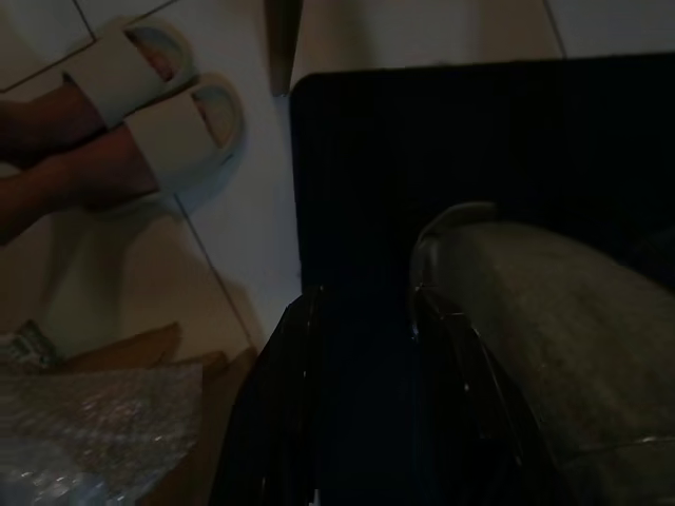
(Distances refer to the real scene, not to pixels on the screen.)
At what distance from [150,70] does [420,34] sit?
0.371 metres

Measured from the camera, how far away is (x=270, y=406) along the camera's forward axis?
0.232 feet

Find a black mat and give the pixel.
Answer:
(422, 138)

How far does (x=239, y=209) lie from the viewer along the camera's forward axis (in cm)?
62.1

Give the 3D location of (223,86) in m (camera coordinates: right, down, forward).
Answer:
(-0.156, -0.218, 0.572)

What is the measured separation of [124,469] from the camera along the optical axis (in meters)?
0.335

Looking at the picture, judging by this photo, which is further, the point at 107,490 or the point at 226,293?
the point at 226,293

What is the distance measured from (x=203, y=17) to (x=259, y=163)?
21.2 centimetres

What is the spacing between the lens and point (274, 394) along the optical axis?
7.2 cm

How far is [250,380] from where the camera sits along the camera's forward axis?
0.078m

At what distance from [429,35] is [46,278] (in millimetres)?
671

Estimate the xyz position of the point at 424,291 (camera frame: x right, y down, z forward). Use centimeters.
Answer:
(2.0, 1.0, 10.2)

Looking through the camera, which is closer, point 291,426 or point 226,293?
point 291,426

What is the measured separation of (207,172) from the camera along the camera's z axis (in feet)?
1.926

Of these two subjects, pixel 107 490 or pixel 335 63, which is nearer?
pixel 107 490

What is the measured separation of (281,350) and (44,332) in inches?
29.16

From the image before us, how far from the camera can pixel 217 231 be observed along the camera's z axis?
626 mm

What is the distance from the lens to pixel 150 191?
0.569 meters
